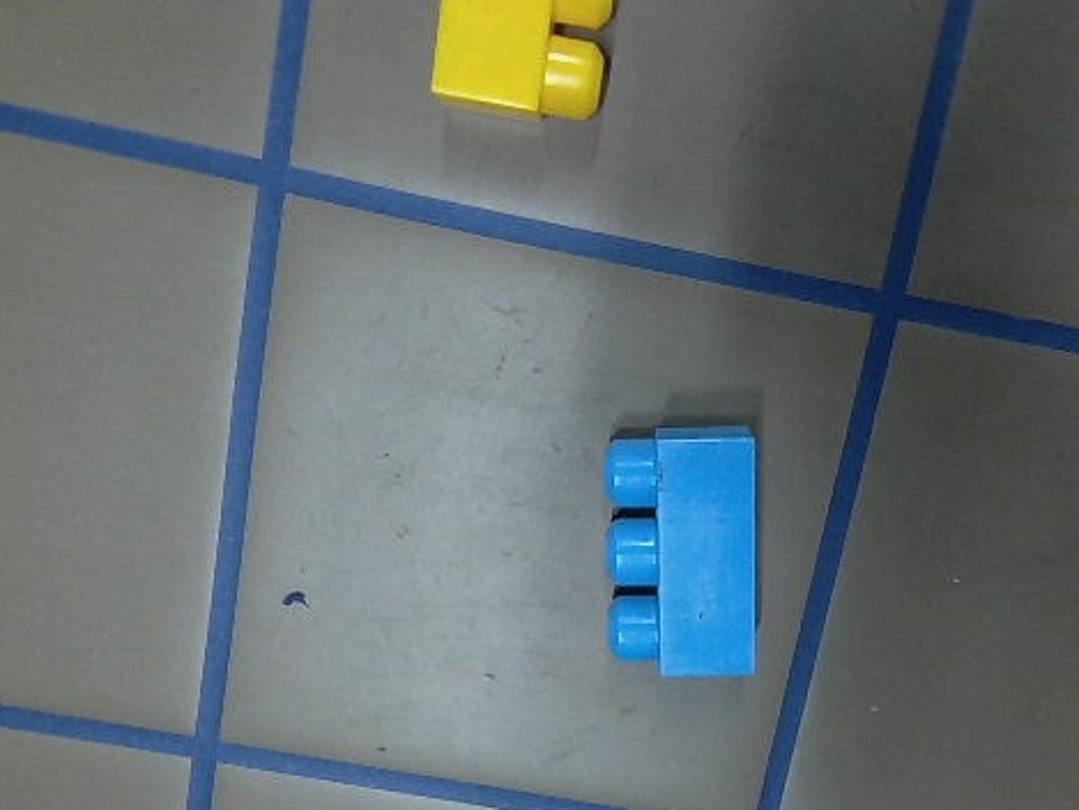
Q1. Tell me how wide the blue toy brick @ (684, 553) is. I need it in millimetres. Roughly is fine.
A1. 57 millimeters.

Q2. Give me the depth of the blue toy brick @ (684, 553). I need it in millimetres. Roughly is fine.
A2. 409 millimeters.

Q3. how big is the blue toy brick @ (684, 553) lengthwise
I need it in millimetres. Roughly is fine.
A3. 97 millimeters.

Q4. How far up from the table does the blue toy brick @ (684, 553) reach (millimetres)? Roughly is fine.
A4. 32 millimeters.

